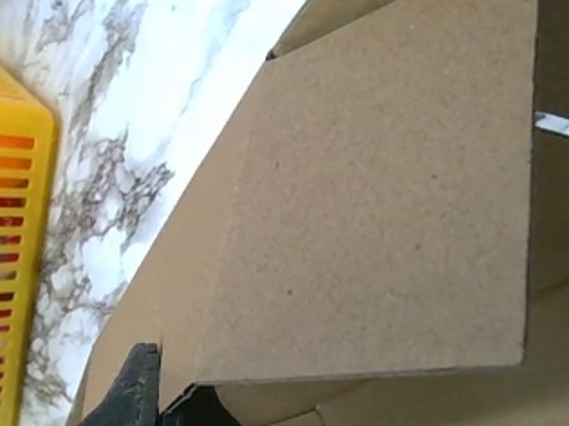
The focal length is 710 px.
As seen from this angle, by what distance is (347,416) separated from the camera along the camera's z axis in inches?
10.04

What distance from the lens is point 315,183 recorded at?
0.10 m

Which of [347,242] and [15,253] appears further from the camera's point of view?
[15,253]

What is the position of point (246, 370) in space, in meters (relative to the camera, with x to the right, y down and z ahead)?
(-0.005, 0.020, 0.090)

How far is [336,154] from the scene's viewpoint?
0.327 feet

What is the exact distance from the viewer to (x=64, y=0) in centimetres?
46.9

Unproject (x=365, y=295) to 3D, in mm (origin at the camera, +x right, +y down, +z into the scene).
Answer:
(9, 10, 84)

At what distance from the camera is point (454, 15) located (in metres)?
0.10

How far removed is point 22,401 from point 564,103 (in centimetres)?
52.0

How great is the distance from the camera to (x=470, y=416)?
210mm

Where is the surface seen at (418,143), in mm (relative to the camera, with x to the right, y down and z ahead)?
(16, -8, 91)

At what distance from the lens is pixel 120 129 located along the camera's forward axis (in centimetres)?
40.7

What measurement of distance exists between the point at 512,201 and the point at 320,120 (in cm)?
3.5

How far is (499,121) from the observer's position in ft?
0.28

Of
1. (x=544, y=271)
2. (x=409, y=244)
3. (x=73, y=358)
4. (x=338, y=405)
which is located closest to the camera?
(x=409, y=244)

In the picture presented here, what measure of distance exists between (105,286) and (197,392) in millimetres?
327

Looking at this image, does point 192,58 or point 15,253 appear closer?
point 192,58

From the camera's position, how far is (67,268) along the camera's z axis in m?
0.47

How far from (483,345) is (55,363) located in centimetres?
46.5

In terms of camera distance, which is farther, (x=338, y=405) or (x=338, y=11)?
(x=338, y=405)

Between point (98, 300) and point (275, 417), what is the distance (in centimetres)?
18.7

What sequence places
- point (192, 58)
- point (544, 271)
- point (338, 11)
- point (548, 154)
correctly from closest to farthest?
point (338, 11) < point (548, 154) < point (544, 271) < point (192, 58)
